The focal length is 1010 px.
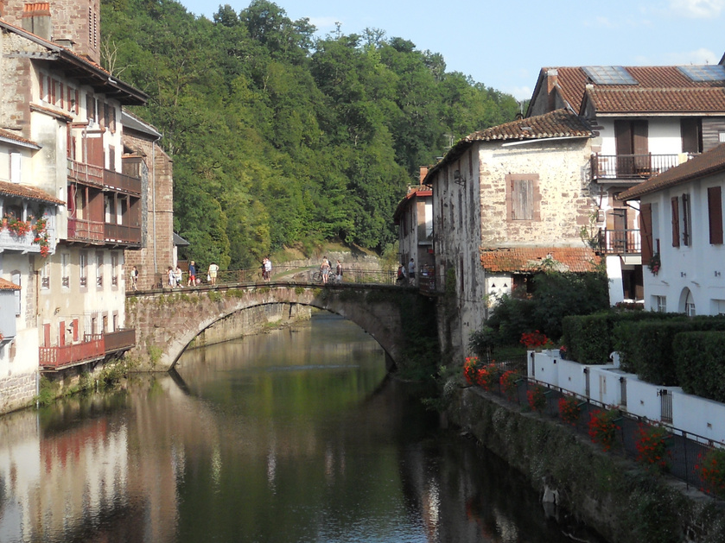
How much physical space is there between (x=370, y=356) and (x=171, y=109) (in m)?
25.6

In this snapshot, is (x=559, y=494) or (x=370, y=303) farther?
(x=370, y=303)

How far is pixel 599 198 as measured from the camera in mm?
36935

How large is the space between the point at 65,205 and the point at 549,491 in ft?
80.4

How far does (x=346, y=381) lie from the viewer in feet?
152

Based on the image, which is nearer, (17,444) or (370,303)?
(17,444)

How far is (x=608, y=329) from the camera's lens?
24.6 m

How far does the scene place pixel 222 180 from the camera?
7491cm

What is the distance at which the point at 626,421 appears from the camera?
21.1 metres

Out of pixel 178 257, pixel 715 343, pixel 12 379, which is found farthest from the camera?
pixel 178 257

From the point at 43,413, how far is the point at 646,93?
24.7 m

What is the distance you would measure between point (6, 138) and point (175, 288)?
15.5 metres

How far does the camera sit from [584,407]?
22642mm

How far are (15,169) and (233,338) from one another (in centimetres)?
3320

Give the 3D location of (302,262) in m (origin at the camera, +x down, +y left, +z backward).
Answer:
(-0.68, 4.70, -78.09)

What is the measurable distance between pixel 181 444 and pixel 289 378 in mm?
17301

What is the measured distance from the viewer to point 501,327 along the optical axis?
3485cm

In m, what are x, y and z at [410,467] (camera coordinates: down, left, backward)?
(5.19, -1.25, -27.02)

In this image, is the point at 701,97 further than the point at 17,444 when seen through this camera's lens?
Yes

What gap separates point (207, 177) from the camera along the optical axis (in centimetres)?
7188

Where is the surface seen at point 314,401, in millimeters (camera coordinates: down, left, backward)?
(5130, 1916, -39904)

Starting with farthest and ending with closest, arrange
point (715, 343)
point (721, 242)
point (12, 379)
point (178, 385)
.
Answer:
point (178, 385), point (12, 379), point (721, 242), point (715, 343)

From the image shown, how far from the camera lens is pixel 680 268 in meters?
28.6
